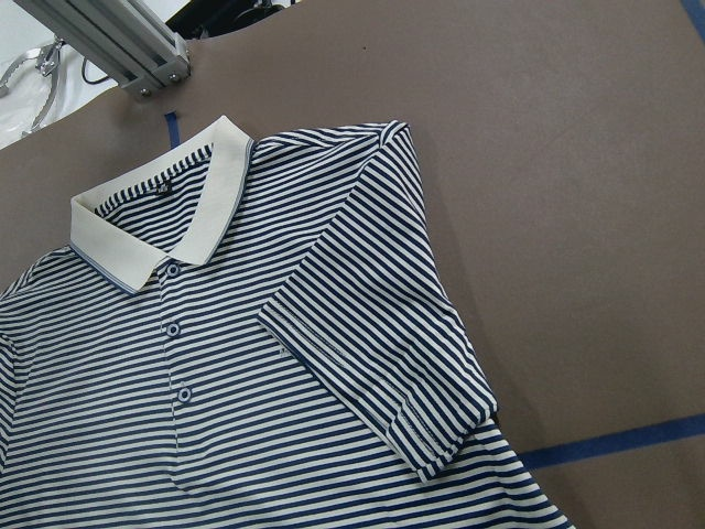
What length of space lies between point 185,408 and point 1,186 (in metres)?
0.340

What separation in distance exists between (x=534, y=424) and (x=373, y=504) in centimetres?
10.7

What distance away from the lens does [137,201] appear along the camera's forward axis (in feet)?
1.444

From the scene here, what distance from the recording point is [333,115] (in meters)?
0.405

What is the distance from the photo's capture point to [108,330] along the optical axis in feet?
1.371

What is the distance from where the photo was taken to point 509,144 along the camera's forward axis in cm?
34.7

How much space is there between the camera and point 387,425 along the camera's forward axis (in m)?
0.318

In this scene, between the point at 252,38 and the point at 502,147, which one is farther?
the point at 252,38

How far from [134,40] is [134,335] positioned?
0.242 meters

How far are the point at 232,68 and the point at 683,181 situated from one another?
14.26 inches

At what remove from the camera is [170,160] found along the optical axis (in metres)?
0.443

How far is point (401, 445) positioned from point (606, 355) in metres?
0.129

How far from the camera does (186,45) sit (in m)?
0.461

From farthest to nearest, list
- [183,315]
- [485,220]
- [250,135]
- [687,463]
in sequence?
1. [250,135]
2. [183,315]
3. [485,220]
4. [687,463]

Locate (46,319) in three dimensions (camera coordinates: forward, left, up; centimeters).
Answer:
(44.7, 27.0, -4.9)

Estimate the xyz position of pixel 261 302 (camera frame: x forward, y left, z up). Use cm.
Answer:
(37.6, 6.8, -2.9)

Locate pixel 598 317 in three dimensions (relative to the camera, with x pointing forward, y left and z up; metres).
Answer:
(0.298, -0.143, -0.032)

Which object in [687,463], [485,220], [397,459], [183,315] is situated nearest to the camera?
[687,463]

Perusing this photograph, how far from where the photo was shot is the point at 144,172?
448 mm

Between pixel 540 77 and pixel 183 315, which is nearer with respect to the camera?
pixel 540 77

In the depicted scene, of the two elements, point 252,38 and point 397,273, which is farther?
point 252,38

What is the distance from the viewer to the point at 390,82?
394mm

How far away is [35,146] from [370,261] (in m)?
0.399
